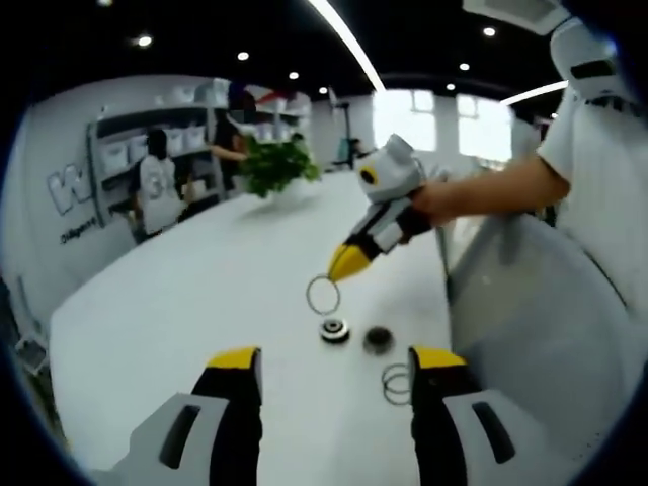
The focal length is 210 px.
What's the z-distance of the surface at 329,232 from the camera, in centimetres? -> 65.0cm
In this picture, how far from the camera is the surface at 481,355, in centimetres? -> 22.1cm
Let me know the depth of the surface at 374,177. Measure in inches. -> 10.0in
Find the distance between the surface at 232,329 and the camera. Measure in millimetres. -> 317mm
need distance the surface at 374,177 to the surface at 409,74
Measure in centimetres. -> 490.0cm
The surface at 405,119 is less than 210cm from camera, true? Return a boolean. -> false
